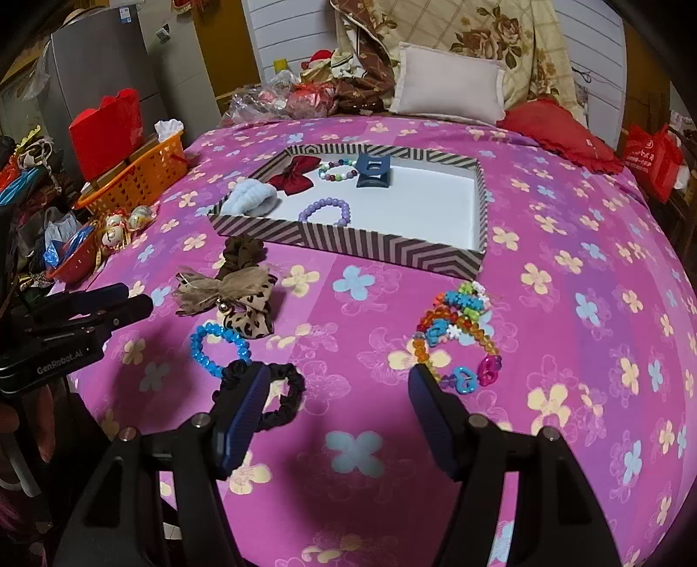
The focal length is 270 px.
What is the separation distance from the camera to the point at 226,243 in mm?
278

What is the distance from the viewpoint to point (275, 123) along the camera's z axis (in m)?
0.735

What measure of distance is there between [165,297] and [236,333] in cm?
13.8

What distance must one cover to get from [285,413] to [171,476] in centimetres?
11.9

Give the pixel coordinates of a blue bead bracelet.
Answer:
[218,345]

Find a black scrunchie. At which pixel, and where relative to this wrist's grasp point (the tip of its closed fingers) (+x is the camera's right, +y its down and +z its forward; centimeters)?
(279,393), offset (-4.4, 3.5, 6.1)

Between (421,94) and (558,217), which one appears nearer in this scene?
(558,217)

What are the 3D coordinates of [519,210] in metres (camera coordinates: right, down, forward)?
(0.252, -0.121, 0.289)

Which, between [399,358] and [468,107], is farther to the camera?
[468,107]

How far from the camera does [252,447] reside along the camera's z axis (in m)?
0.164

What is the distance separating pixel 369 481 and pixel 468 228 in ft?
0.891

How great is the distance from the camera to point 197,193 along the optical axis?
1.405ft

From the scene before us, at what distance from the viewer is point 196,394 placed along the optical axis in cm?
19.5

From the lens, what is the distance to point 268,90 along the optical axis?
2.580 ft

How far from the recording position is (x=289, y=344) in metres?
0.216

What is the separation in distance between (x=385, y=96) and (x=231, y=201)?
0.799 m

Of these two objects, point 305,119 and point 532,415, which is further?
point 305,119

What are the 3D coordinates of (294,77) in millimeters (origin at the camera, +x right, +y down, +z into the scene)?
(-170, -893, 794)

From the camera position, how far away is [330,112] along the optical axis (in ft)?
2.607
